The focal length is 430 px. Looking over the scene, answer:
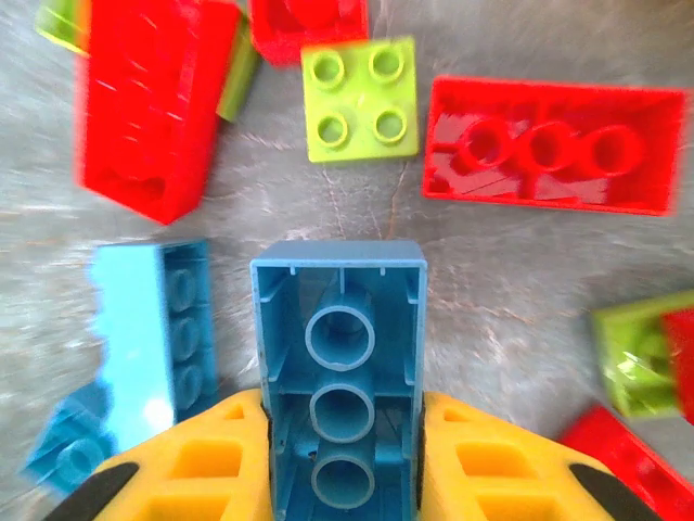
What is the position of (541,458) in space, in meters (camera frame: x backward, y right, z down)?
(-0.065, 0.029, 0.031)

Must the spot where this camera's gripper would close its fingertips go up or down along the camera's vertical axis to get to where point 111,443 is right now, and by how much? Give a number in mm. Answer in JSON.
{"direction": "down", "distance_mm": 26}

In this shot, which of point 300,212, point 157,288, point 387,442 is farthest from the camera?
point 300,212

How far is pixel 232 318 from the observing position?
5.92 inches

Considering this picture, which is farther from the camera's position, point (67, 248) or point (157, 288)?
point (67, 248)

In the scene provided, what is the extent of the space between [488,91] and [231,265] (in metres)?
0.098

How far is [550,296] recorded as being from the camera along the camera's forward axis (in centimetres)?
13.7

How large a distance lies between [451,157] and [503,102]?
2.1 cm

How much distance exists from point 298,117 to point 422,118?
40 mm

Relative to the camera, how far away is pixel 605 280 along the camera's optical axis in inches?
5.30

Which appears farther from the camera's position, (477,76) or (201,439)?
(477,76)

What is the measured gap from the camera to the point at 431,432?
0.072 m

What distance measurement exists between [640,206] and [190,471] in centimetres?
12.2

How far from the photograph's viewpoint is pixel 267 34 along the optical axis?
118mm

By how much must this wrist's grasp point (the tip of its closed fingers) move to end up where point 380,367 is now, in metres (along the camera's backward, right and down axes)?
(-0.002, 0.006, -0.010)

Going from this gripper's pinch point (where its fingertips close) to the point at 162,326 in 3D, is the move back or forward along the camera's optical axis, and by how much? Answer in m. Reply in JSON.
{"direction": "forward", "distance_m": 0.026}

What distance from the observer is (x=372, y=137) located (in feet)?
0.391

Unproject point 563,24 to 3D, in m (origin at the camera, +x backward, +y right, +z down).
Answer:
(-0.128, 0.064, -0.071)

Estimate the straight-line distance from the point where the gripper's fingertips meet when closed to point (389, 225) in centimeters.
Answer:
6.7

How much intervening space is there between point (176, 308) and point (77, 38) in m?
0.091

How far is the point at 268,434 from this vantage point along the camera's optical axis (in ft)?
0.236

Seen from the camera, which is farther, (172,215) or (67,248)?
(67,248)

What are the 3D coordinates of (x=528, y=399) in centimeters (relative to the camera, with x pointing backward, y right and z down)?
(-14.2, 6.0, 4.8)

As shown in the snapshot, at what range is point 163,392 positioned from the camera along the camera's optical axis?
0.122 metres

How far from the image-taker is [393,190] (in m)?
0.139

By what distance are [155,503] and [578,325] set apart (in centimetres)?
12.9

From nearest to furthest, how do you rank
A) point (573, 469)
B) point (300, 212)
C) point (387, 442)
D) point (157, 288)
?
point (573, 469)
point (387, 442)
point (157, 288)
point (300, 212)
